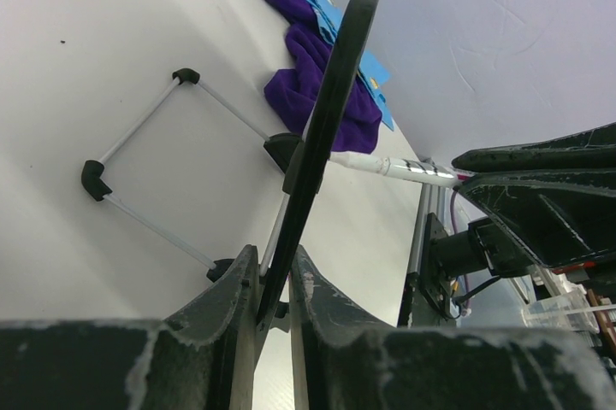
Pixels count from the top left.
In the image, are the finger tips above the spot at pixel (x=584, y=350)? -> yes
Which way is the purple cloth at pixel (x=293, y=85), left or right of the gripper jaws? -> right
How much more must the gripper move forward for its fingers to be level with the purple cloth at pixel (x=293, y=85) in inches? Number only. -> 12.1
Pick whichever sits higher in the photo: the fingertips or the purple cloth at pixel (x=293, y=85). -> the purple cloth at pixel (x=293, y=85)
